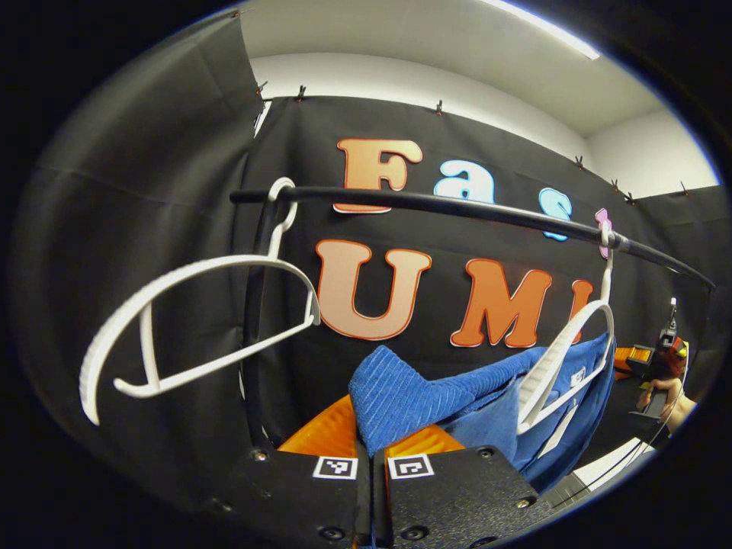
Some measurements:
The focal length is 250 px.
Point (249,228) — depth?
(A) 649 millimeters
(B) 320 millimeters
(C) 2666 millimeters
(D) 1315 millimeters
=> (A)
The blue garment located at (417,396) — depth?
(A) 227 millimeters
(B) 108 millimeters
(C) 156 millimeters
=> (B)
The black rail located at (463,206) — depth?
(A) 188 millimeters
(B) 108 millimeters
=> (A)
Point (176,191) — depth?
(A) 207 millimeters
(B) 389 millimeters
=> (B)
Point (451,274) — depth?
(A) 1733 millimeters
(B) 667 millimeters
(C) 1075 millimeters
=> (B)
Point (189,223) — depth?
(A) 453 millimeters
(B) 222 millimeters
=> (A)
